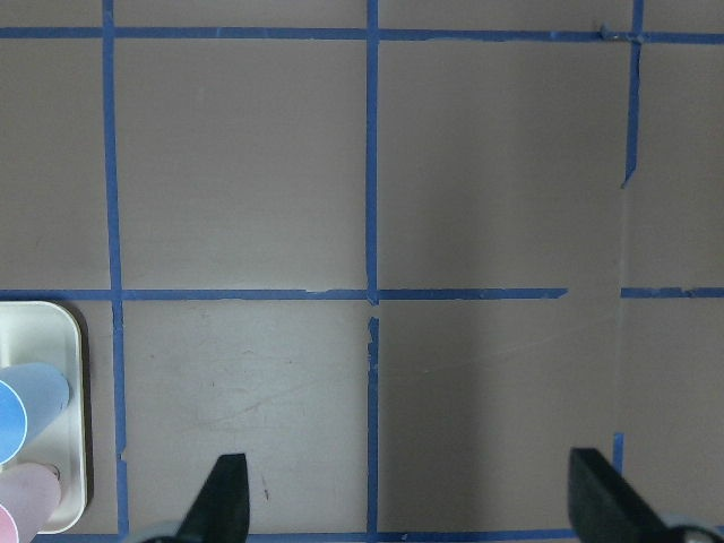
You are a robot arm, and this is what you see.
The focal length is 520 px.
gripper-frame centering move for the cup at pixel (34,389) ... Left: 291 millimetres and down: 71 millimetres
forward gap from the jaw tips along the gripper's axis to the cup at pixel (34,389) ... 269 millimetres
